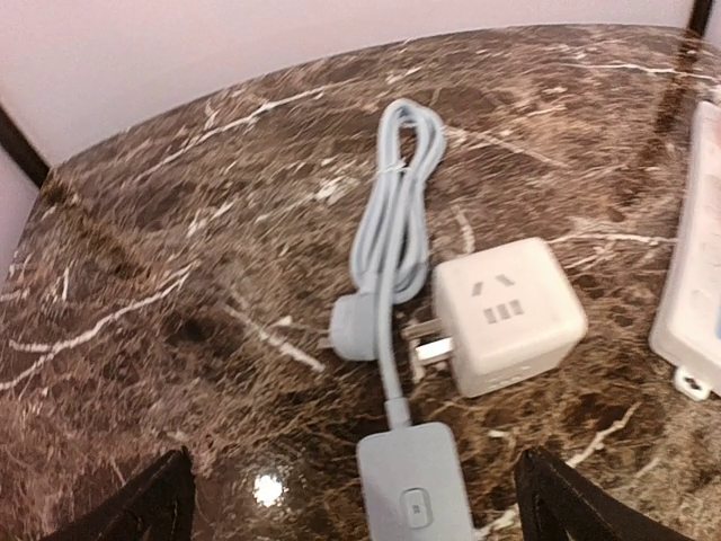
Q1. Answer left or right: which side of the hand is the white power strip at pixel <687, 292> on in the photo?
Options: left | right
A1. right

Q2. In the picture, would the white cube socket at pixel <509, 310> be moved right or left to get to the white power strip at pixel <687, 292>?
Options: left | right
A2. right

